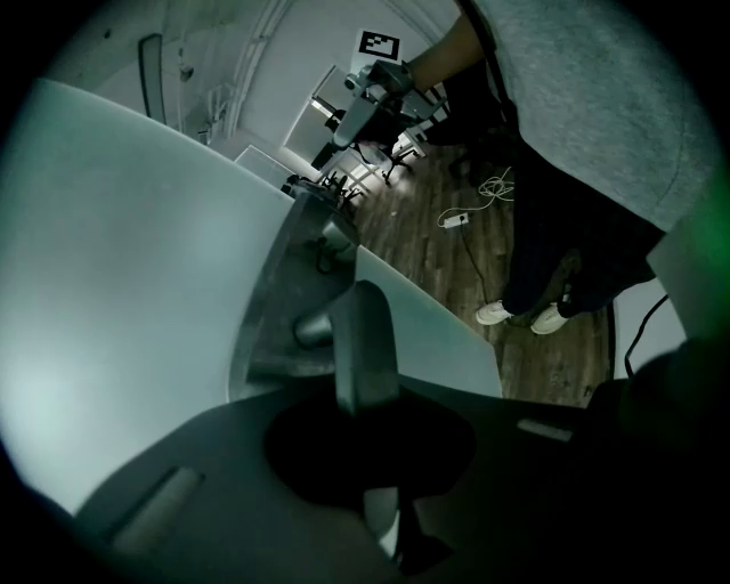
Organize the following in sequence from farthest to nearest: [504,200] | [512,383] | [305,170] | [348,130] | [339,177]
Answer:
[305,170] > [339,177] > [504,200] > [512,383] > [348,130]

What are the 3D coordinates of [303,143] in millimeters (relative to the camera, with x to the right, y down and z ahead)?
(-1244, -2935, 2768)

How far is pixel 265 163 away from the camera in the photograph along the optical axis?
8.810 feet

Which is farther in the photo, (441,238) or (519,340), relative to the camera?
(441,238)

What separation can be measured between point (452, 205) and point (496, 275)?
2.473ft

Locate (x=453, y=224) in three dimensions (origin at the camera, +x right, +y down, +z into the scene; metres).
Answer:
(0.683, -0.492, 1.203)

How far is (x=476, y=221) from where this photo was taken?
3.563 ft

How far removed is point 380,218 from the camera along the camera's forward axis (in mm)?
2026

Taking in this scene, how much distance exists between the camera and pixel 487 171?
1120 mm

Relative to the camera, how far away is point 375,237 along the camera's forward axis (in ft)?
6.362

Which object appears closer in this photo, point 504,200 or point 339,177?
point 504,200

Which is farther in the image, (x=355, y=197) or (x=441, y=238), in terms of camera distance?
(x=355, y=197)

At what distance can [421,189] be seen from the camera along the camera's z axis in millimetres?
1664

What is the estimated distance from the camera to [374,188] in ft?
8.120

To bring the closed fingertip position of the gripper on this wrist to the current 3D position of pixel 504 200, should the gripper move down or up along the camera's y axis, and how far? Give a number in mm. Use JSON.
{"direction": "up", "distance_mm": 681}

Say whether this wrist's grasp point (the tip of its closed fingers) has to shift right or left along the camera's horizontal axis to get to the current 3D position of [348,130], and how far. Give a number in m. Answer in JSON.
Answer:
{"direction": "left", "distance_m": 0.031}

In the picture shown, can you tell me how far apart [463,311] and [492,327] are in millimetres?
194

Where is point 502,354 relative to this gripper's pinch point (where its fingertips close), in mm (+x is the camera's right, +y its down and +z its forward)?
(699, 292, 604)

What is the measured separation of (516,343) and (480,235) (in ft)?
2.410

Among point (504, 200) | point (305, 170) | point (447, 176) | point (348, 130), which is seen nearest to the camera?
point (348, 130)

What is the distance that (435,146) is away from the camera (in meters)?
1.779

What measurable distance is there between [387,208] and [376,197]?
43.2 cm

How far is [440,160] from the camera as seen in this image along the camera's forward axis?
5.279 ft

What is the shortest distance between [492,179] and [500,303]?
1076 millimetres

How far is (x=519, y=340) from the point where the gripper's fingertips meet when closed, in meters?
0.978

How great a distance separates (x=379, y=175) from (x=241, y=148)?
279.4cm

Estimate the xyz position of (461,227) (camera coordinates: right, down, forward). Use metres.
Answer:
(0.728, -0.454, 1.164)
